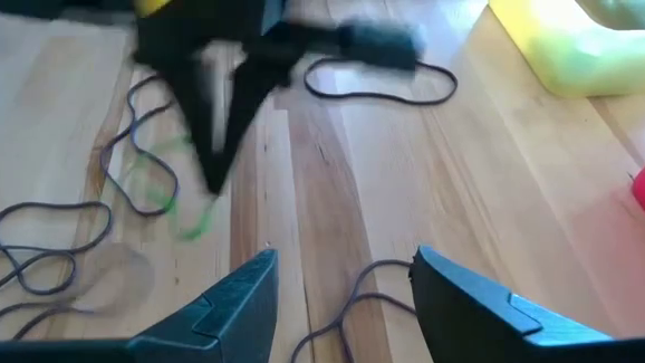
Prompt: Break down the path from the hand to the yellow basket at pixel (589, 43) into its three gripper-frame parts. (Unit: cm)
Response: right by 19.7cm, up by 7.2cm, forward by 20.1cm

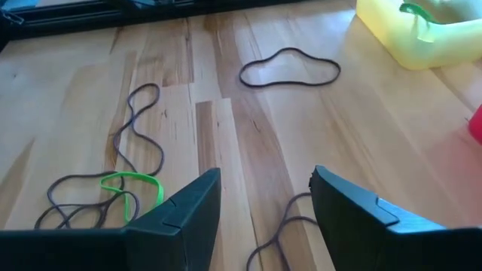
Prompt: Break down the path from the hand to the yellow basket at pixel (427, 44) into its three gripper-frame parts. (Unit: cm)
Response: right by 20.2cm, up by 5.5cm, forward by 20.7cm

